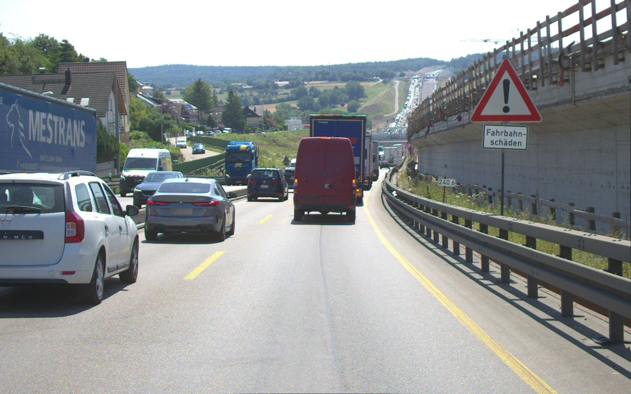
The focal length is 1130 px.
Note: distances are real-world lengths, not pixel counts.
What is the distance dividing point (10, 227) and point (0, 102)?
65.8 ft

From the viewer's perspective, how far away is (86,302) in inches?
487

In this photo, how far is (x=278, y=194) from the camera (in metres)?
54.2

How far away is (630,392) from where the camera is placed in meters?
8.16

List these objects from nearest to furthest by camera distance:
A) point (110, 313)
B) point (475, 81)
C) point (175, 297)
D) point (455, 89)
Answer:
point (110, 313), point (175, 297), point (475, 81), point (455, 89)

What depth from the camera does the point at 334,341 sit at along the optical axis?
34.4ft

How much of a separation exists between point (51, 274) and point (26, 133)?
2234cm

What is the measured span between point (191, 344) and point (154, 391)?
2.23 metres

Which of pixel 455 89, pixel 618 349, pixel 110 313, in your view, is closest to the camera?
pixel 618 349

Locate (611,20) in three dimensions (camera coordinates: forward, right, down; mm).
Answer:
(23353, 6185, -3564)

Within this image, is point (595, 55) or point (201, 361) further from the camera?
point (595, 55)

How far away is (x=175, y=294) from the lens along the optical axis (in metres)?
14.4

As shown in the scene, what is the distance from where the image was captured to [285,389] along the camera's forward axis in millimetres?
8081

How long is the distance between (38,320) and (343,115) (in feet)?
132

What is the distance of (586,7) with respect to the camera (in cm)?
2560

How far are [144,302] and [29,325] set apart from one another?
7.28 feet

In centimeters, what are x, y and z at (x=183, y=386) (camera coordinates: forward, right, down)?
(815, -94, 140)

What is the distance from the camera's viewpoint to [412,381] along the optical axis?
8476 mm

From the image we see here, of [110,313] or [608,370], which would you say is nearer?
[608,370]

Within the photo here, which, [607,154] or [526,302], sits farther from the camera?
[607,154]

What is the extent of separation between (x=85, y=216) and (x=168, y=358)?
3.26 metres

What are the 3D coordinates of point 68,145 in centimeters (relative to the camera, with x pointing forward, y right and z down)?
(3770, -820, -156)

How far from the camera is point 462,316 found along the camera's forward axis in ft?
41.1
